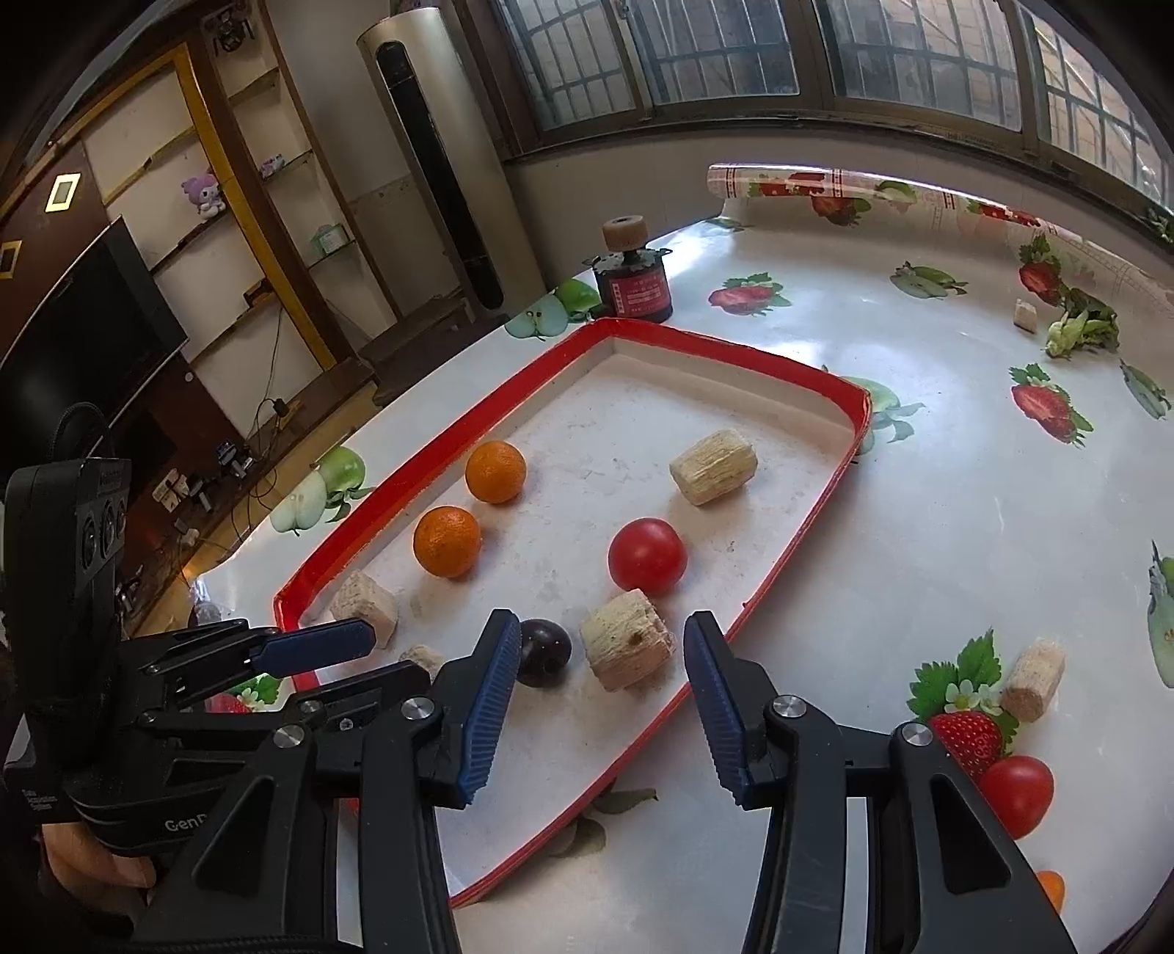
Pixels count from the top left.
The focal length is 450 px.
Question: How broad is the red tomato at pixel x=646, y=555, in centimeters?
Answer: 3.2

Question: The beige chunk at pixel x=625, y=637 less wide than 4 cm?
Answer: Yep.

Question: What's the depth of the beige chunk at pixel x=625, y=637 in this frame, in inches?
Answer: 5.9

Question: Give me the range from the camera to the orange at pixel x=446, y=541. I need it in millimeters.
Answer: 209

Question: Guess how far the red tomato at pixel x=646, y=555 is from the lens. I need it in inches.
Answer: 7.0

